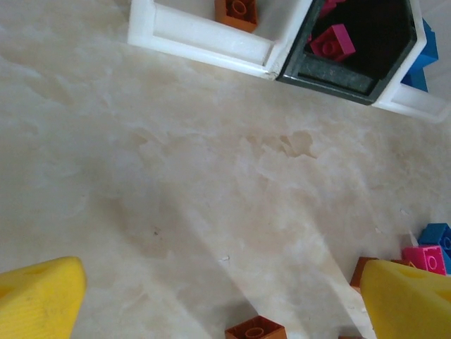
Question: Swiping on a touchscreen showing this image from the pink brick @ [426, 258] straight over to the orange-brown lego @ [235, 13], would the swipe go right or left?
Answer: left

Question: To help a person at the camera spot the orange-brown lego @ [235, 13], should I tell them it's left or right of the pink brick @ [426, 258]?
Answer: left

